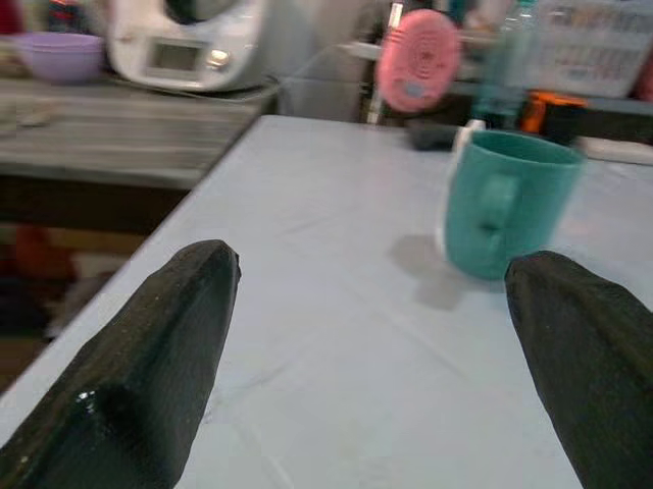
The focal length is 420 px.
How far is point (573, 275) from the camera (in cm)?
8.2
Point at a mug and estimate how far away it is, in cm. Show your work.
Location: (506, 203)
Endpoints: (447, 190), (558, 222)
Apparent size = sqrt((558 - 447)**2 + (222 - 190)**2) = 116 px
Physical size ~ 7.4 cm
Depth = focal length * physical size / apparent size = 420 * 7.4 / 116 = 26.8 cm
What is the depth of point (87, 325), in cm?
22.1
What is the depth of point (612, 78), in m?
0.69
